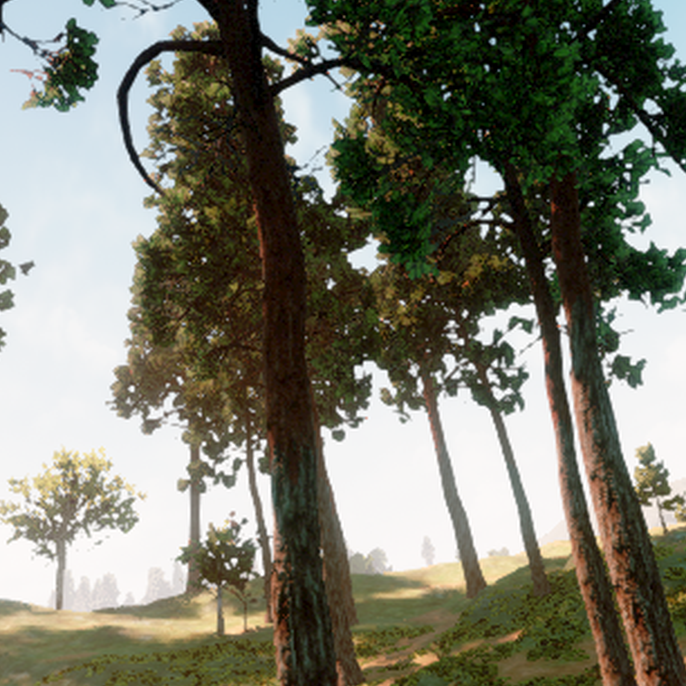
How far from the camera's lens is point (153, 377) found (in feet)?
209

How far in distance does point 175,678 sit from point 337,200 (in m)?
21.5

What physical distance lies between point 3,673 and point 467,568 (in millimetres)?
22682

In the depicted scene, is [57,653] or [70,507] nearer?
[57,653]

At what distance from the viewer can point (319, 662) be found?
22.8ft

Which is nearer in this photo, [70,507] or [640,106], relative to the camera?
[640,106]

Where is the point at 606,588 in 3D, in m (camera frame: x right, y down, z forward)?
(5.68, 5.23, 14.64)

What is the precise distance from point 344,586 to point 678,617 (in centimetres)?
2175

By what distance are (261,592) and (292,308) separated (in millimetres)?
49892

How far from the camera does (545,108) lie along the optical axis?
7183 mm

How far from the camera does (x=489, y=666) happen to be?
22.7 metres

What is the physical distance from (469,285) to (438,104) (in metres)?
26.8

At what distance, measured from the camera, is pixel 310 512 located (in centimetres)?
745

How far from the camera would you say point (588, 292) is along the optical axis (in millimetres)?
12558

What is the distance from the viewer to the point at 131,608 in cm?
5921

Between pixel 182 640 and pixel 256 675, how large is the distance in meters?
8.62

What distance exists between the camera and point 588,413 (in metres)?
11.9

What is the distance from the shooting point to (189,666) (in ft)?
111

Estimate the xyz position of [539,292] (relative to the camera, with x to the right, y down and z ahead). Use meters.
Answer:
(4.86, -1.23, 16.77)

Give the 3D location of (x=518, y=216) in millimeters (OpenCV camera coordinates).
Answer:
(4483, -3167, 17242)

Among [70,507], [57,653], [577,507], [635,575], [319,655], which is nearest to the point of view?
[319,655]

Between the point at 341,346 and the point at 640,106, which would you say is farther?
the point at 341,346

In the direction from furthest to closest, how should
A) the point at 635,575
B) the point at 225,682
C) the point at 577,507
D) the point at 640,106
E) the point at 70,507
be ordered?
the point at 70,507, the point at 225,682, the point at 640,106, the point at 577,507, the point at 635,575
